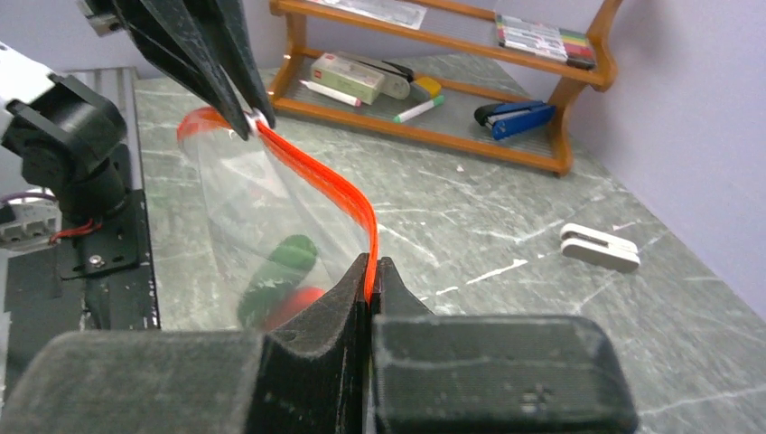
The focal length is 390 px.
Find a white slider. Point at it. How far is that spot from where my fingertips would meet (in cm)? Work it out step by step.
Where the fingertips would meet: at (374, 264), depth ≈ 14.9 cm
White slider: at (592, 246), depth ≈ 51.9 cm
Ahead = object depth - fingertip depth = 51.9 - 14.9 = 37.0 cm
Right of the fingertips ≈ 27.5 cm
Down from the fingertips ≈ 2.3 cm
Distance = √(ahead² + right² + down²) = √(37.0² + 27.5² + 2.3²) = 46.2 cm
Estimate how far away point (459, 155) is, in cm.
63.6
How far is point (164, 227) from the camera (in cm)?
45.9
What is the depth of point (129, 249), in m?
0.423
